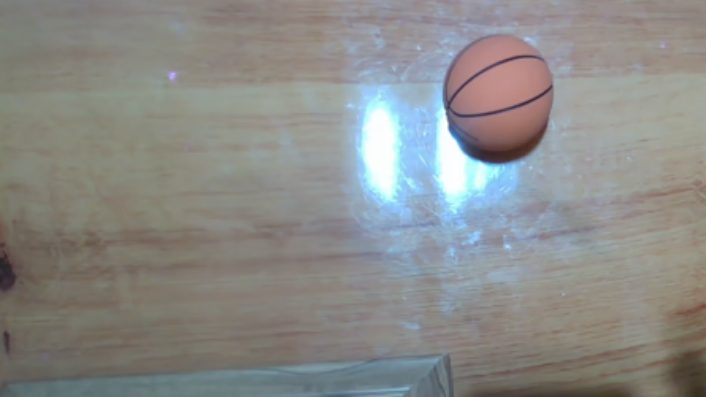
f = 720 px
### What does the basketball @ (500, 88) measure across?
6 centimetres

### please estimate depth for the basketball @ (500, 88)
36 centimetres

